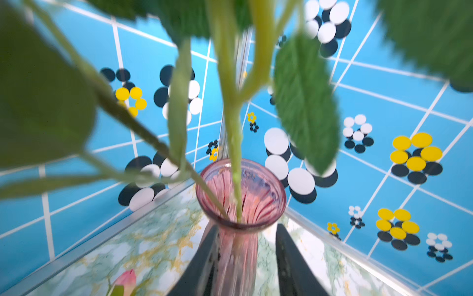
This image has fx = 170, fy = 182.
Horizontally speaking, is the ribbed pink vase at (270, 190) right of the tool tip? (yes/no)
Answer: yes
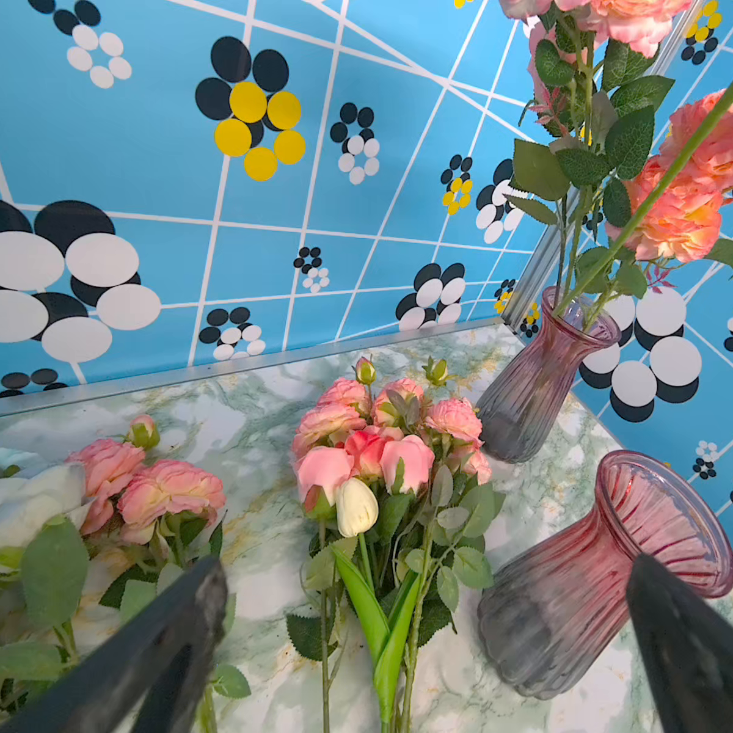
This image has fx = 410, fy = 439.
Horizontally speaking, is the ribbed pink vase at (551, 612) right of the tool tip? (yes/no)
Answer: yes
